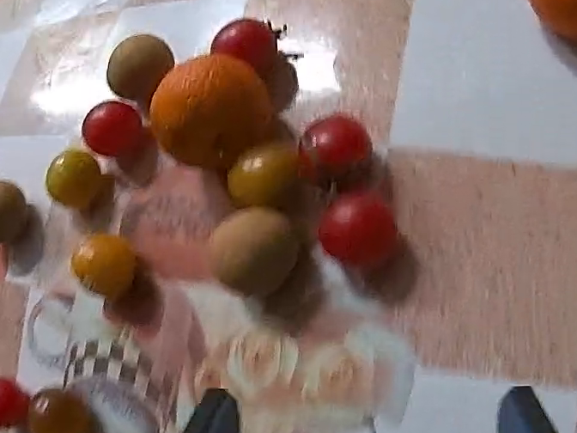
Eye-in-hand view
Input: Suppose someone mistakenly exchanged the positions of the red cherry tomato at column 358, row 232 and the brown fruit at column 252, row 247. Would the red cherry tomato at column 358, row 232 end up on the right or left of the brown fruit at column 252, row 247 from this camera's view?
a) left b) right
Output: a) left
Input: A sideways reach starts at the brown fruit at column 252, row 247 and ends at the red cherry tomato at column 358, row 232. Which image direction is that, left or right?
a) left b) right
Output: b) right
